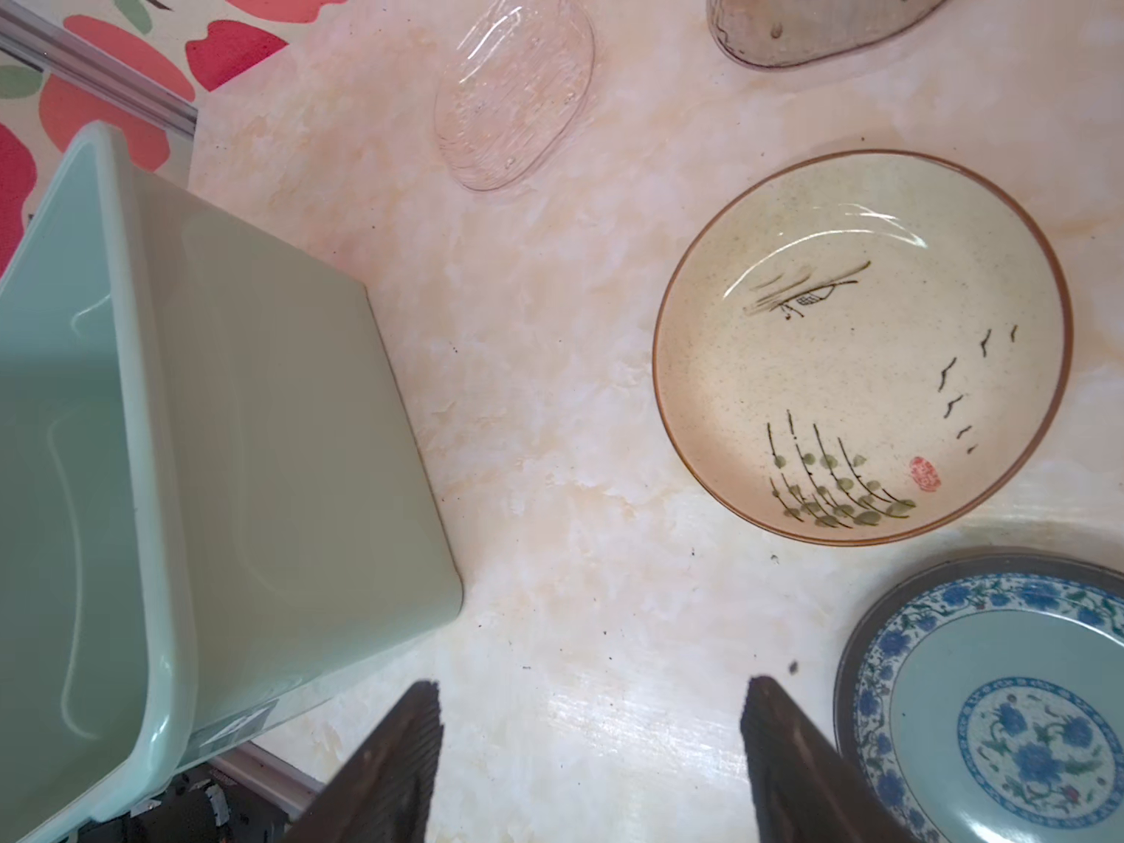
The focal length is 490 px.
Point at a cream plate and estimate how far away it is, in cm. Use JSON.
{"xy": [863, 345], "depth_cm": 25.9}
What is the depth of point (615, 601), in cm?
31.0
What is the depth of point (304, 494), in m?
0.283
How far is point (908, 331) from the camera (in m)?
0.250
